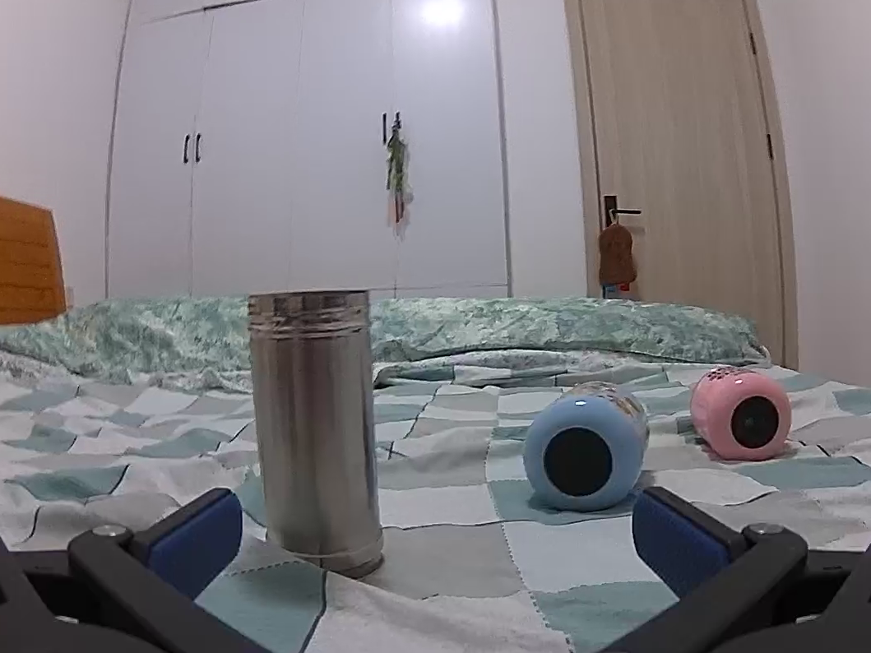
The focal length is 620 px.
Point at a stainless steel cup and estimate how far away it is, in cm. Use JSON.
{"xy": [317, 430], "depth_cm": 29.5}
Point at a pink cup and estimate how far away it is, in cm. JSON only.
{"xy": [742, 413], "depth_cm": 48.9}
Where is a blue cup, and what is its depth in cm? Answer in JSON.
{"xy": [581, 455], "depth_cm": 39.1}
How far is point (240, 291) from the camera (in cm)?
241.2
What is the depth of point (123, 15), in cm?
242.1
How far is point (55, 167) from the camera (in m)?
2.04
